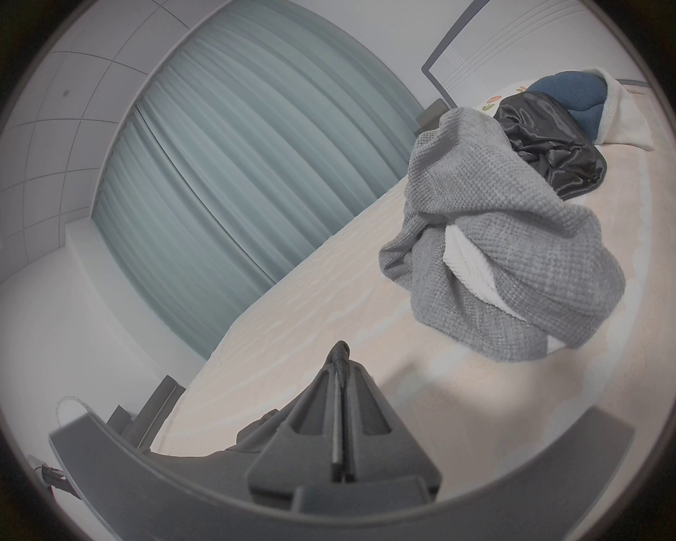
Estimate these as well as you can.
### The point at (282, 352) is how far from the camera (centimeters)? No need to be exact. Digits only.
29

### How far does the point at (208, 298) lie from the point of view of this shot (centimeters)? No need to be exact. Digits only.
153

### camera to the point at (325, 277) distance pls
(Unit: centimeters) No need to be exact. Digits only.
45

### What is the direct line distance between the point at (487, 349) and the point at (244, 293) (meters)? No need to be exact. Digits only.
1.66

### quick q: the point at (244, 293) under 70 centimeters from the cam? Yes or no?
no

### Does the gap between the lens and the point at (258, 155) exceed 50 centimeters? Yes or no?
yes

